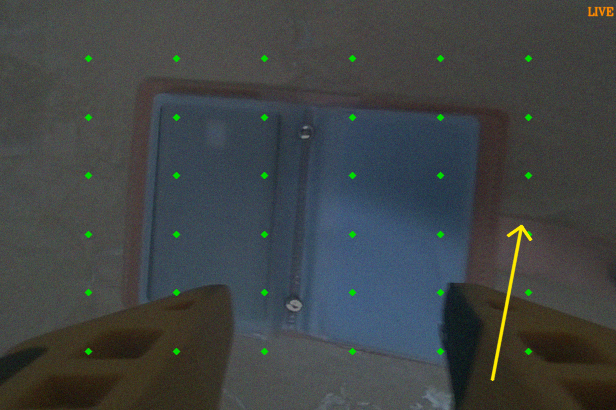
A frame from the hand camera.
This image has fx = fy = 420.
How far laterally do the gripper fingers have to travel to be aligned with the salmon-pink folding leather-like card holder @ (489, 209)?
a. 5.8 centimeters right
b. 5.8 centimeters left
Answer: a
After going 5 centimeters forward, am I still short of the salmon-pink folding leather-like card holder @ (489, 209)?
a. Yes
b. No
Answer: a
